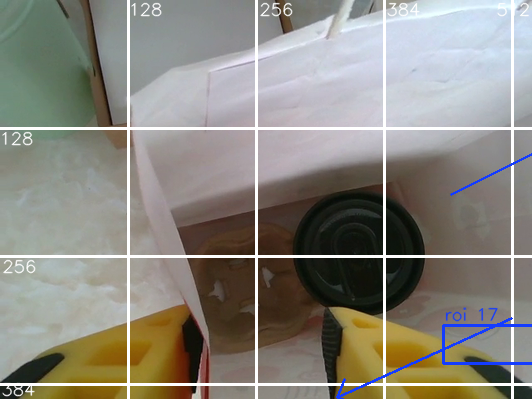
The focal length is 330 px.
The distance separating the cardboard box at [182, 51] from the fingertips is 33.0 cm.
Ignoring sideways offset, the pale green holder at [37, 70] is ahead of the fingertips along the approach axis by 18.4 cm.
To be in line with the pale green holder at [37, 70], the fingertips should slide 16.5 cm left.
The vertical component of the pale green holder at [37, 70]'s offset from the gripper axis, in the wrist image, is 5.4 cm up.
